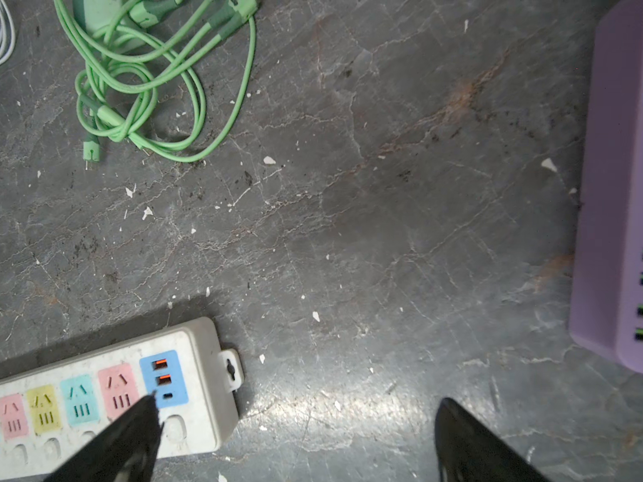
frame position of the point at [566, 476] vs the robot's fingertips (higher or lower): lower
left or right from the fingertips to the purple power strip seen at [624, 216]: right
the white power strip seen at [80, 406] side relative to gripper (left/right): left
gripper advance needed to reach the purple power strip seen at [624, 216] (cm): 5
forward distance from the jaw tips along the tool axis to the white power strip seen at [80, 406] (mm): 80
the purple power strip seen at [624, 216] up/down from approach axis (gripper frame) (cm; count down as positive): -5
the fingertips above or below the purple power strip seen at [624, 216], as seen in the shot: below
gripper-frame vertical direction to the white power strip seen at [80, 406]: down
